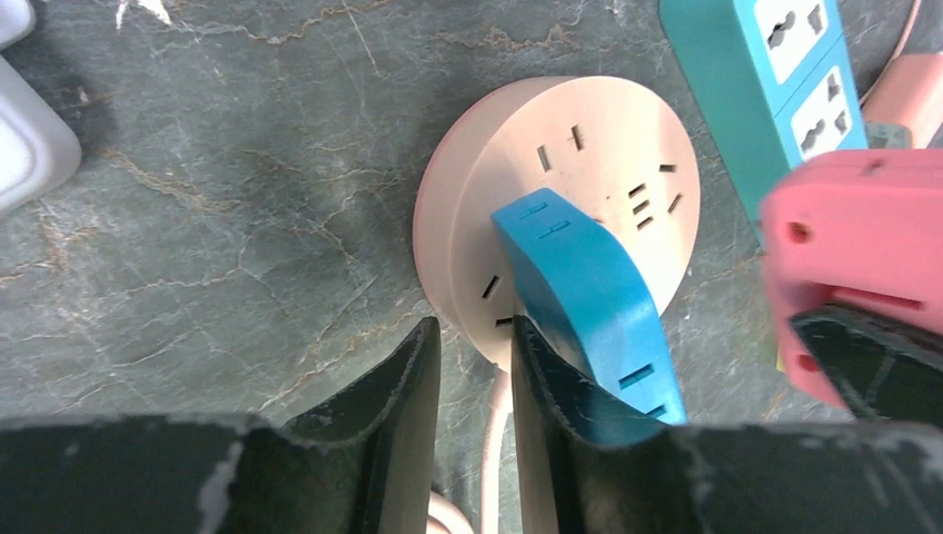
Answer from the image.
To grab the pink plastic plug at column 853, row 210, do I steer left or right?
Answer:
That's right.
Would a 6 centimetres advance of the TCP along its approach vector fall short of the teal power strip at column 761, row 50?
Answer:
Yes.
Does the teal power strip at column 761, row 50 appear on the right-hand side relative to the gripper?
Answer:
Yes.
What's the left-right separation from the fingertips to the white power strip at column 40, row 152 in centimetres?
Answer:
Around 7.9 centimetres left.
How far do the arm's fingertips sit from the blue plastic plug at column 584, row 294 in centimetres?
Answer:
Estimated at 5.4 centimetres.
